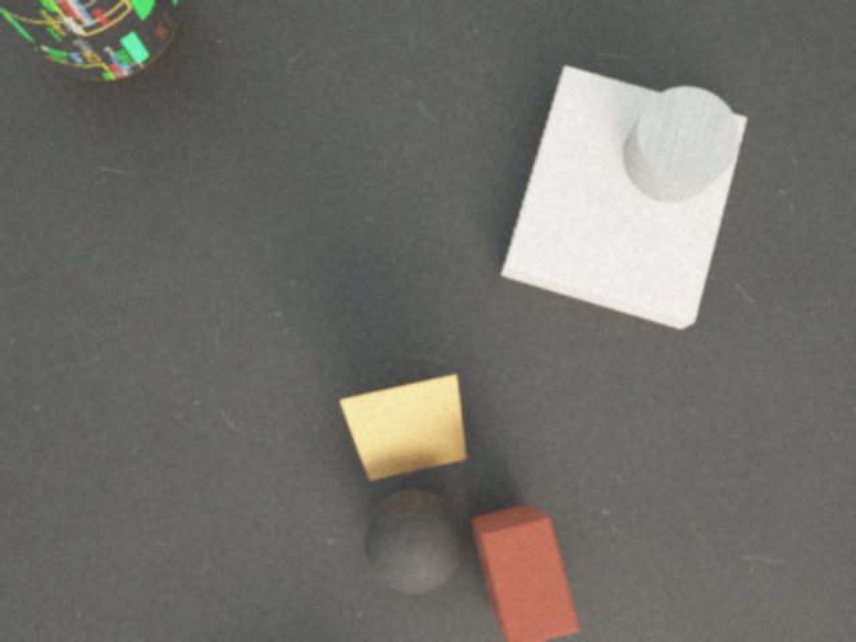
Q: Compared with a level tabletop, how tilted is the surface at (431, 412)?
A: 64 deg
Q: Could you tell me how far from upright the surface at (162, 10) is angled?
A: 0 deg
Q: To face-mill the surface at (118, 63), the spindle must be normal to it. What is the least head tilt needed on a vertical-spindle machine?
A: 90 deg
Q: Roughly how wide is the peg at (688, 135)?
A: 0.04 m
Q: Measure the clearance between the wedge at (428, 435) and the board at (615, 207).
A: 0.06 m
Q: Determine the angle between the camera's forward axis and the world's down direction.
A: 9 deg
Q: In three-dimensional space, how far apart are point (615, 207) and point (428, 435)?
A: 0.13 m
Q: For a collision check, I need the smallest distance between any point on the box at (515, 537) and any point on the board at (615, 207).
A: 0.10 m
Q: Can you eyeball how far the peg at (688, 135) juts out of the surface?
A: 0.03 m
